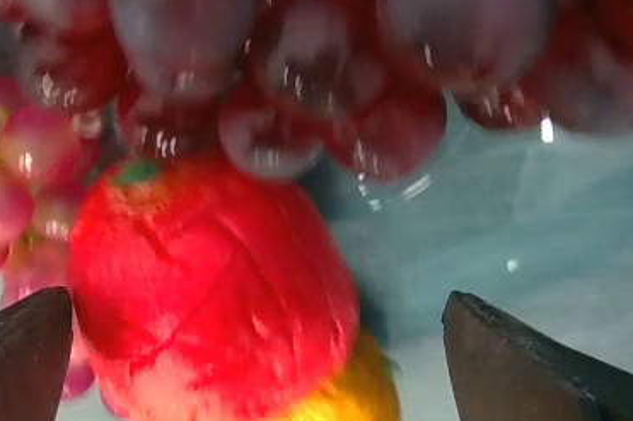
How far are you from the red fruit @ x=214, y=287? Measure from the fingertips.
0.019 meters
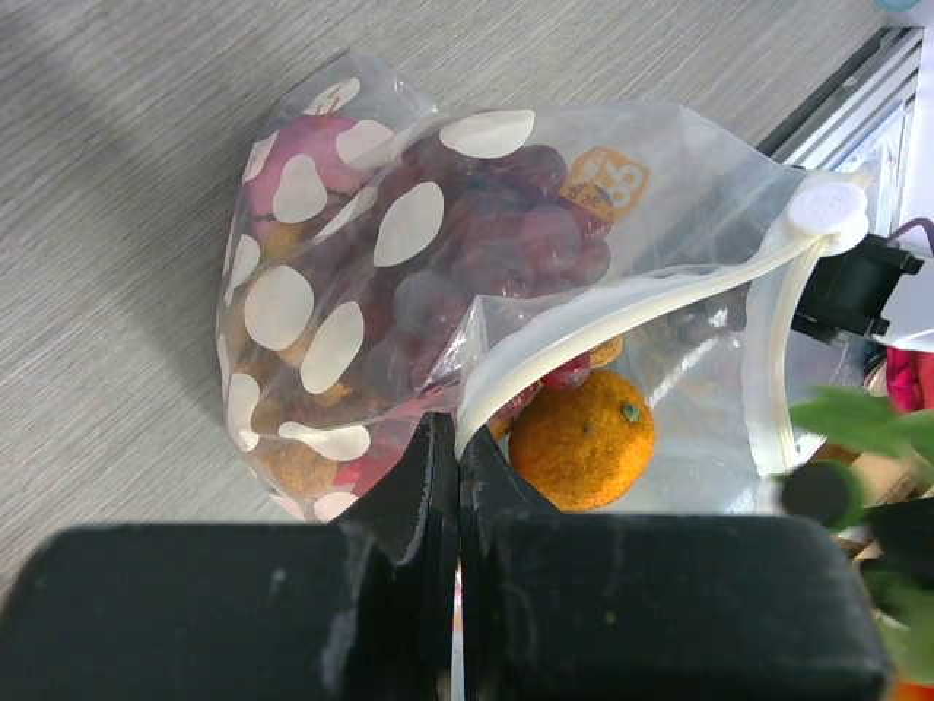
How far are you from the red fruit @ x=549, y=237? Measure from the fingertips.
0.055 meters
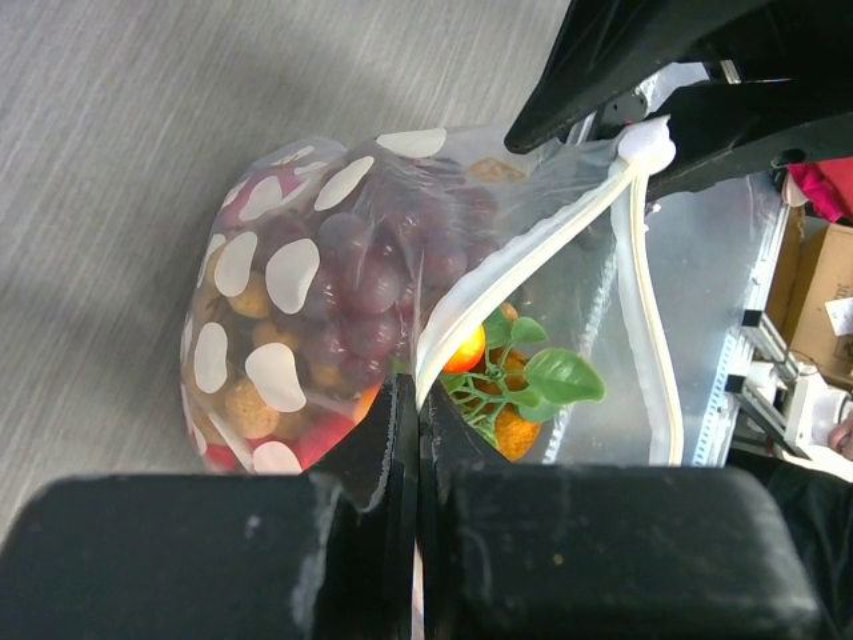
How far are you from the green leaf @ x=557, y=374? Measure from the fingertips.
0.087 meters
